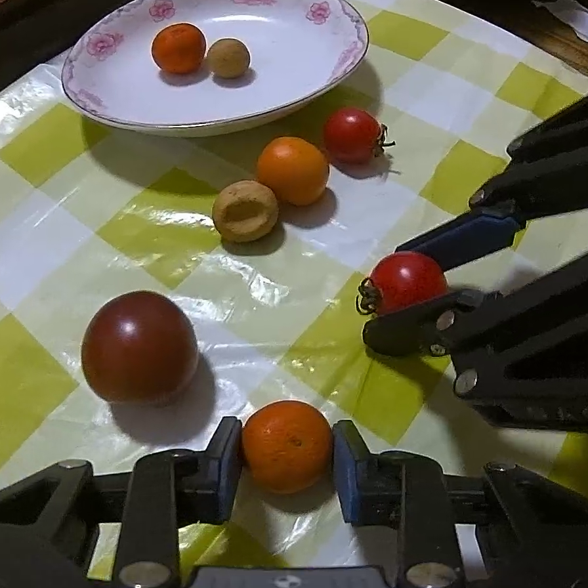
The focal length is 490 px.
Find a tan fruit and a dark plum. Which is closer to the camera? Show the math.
Tan fruit: pixel (245, 210), depth ≈ 20.3 cm
Dark plum: pixel (139, 347), depth ≈ 15.0 cm
Depths: 15.0 < 20.3
Closer to the camera: dark plum
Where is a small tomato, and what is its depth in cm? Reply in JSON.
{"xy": [352, 135], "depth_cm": 22.3}
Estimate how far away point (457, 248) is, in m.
0.171
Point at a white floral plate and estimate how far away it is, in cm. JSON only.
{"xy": [316, 52], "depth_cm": 27.4}
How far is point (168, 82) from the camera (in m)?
0.270
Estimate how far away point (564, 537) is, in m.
0.063
